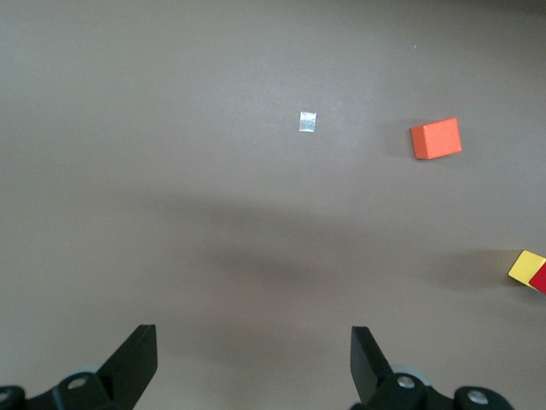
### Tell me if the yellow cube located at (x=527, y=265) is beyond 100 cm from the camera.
no

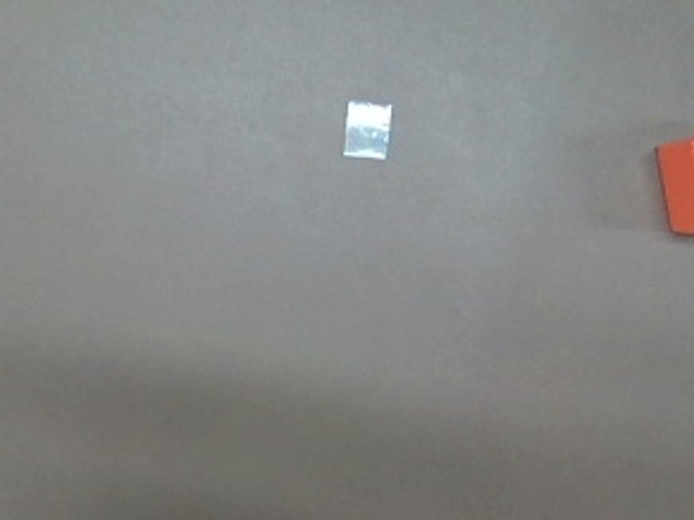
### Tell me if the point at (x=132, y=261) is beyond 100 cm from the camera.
no

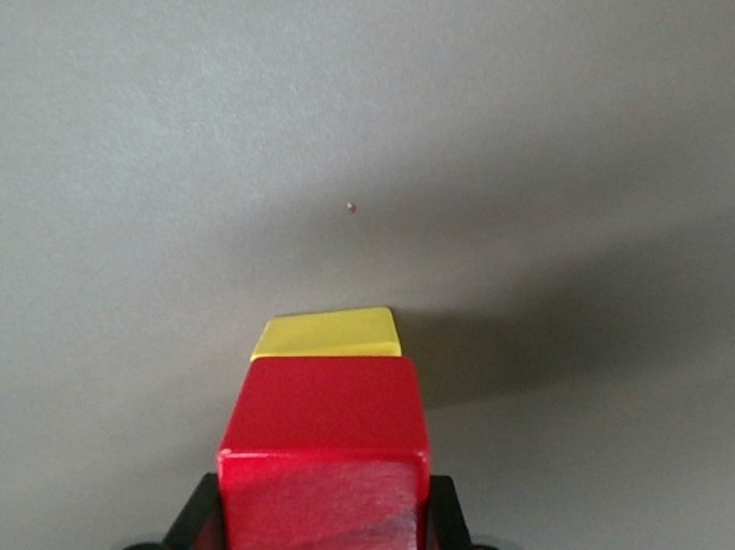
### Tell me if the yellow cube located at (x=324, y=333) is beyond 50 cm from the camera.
no

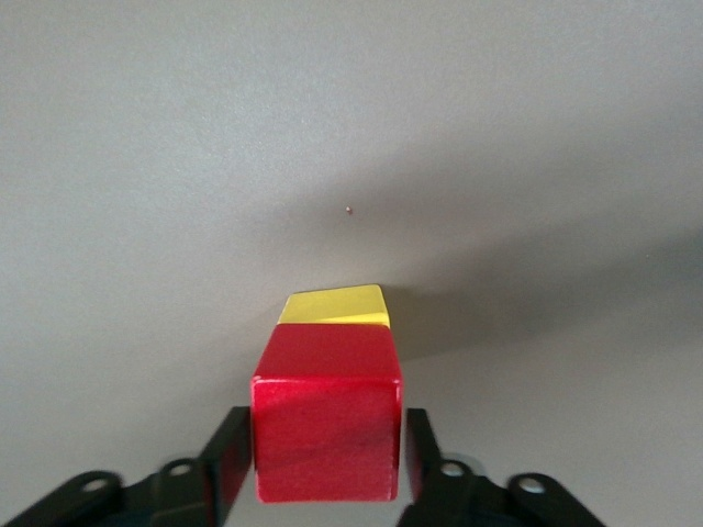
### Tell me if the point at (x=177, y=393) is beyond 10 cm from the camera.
yes

